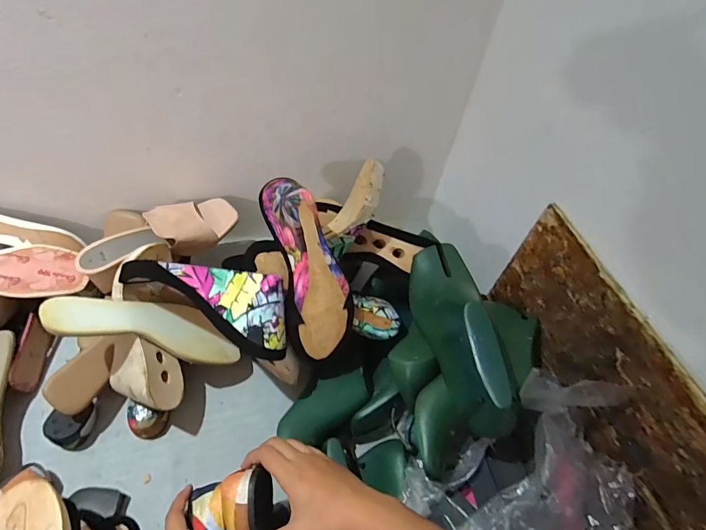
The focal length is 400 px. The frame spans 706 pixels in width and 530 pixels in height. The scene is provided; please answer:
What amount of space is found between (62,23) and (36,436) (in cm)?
51.6

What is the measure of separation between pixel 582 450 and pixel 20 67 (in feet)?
2.371

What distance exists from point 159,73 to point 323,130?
0.244m

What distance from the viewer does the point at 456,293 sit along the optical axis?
0.472 metres

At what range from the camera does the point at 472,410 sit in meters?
0.402

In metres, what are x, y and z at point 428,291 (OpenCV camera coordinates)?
(0.090, 0.033, 0.510)

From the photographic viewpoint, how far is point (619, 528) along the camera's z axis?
36.0cm

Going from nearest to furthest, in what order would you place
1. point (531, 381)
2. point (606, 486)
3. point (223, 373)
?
1. point (606, 486)
2. point (531, 381)
3. point (223, 373)

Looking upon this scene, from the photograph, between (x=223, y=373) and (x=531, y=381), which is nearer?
(x=531, y=381)

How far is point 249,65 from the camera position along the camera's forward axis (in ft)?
1.743

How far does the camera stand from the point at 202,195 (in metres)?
0.644

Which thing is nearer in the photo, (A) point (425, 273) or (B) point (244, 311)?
(B) point (244, 311)

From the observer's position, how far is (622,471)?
0.374 meters

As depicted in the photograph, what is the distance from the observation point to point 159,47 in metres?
0.462

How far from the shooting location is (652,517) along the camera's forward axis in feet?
1.345

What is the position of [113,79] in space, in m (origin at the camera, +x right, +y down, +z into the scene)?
(-0.294, -0.228, 0.458)

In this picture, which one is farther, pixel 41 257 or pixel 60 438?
pixel 41 257

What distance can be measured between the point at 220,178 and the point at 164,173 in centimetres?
8.6

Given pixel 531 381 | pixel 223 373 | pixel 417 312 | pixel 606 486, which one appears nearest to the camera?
pixel 606 486

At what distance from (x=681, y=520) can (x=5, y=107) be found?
84.0 centimetres

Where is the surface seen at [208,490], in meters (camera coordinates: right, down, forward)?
(-0.148, 0.230, 0.394)

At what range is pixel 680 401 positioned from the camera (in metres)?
0.371
